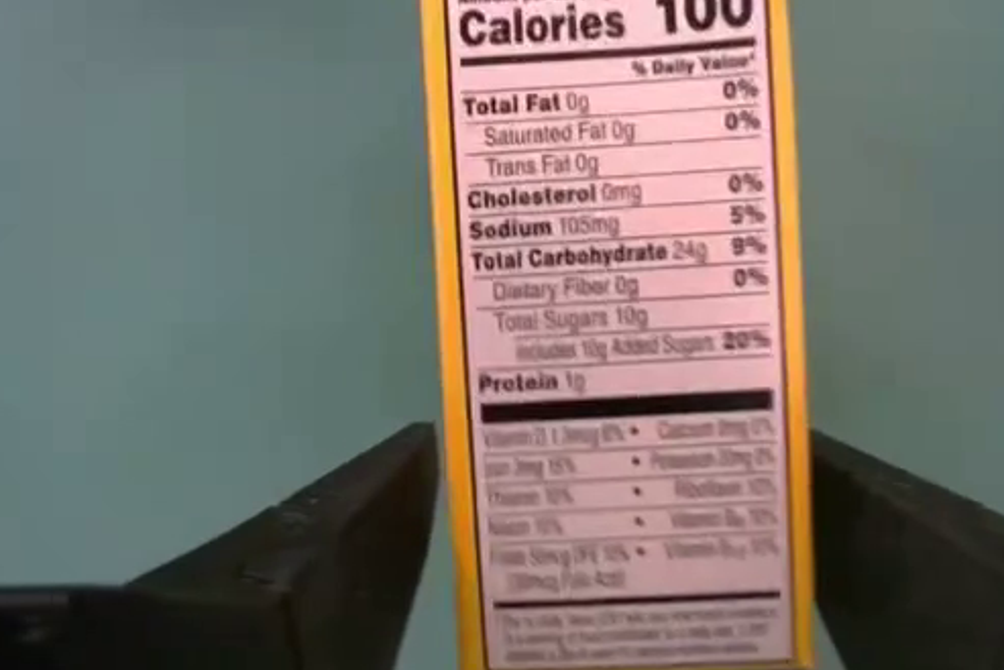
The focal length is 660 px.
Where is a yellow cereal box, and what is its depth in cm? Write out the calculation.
Position in the image: (616, 312)
Endpoints: (440, 327), (800, 309)
Size in the image = sqrt((800 - 440)**2 + (327 - 309)**2) = 360 px
Physical size ~ 4.6 cm
Depth = focal length * physical size / size in the image = 660 * 4.6 / 360 = 8.4 cm
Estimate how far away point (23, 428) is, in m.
0.166
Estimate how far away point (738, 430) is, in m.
0.084
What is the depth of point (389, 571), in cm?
8.4
